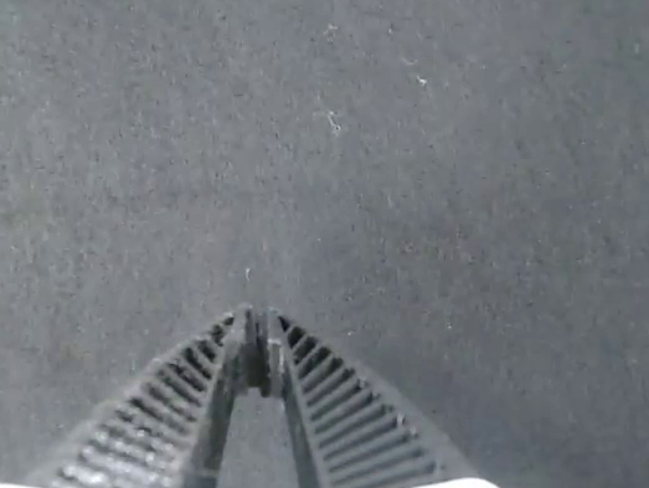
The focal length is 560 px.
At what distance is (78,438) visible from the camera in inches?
3.38

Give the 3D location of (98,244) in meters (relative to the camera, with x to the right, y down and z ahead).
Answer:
(-0.065, 0.000, 0.159)

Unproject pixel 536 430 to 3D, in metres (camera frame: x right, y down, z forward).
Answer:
(0.055, 0.048, 0.149)

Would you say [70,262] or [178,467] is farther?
[70,262]

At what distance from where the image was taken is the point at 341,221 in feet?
0.518

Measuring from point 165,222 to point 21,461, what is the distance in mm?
76

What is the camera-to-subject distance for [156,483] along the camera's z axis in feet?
0.263

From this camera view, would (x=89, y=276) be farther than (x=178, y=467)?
Yes

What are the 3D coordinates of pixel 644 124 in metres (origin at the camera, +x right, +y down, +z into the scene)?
(0.088, -0.033, 0.162)

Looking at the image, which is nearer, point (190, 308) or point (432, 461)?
point (432, 461)

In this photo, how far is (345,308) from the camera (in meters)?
0.154

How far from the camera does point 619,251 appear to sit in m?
0.156

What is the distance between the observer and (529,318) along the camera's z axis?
6.03 inches

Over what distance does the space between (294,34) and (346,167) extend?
0.145 ft

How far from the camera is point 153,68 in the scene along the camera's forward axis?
0.167 meters

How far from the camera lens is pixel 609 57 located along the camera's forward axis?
0.541ft

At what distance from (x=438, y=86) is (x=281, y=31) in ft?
0.162

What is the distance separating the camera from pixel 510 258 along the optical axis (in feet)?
0.511

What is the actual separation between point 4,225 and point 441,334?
0.128 m

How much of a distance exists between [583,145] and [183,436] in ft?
0.428
